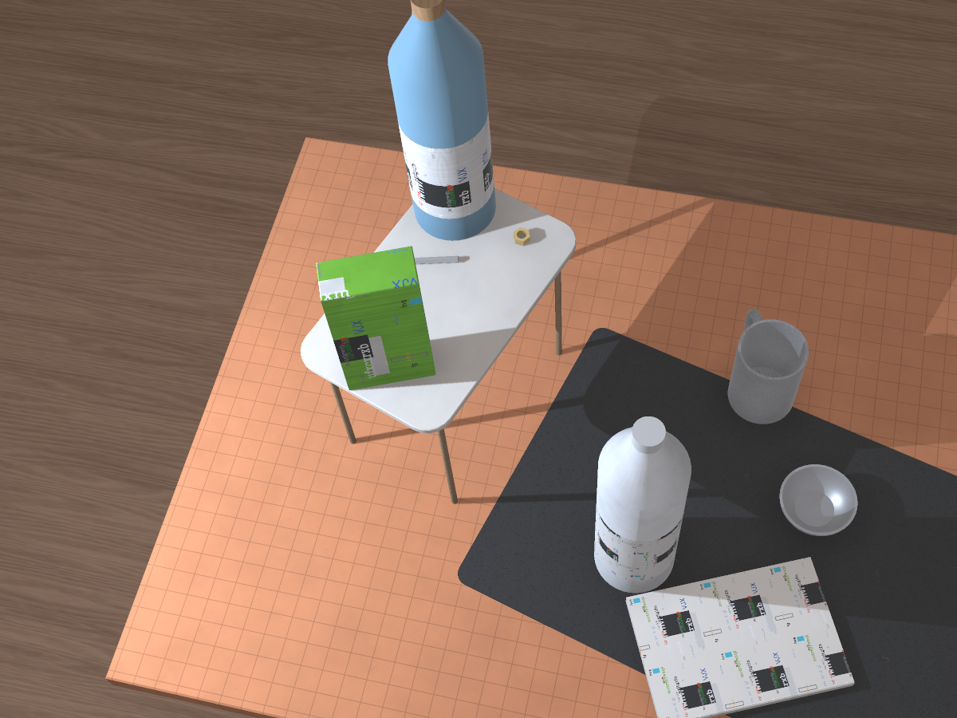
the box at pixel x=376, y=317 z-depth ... 1.19 m
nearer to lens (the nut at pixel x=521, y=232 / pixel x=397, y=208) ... the nut at pixel x=521, y=232
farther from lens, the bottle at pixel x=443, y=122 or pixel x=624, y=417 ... pixel x=624, y=417
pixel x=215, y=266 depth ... 2.66 m
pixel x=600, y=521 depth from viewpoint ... 1.31 m
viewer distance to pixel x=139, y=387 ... 2.53 m
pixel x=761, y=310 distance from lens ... 1.58 m
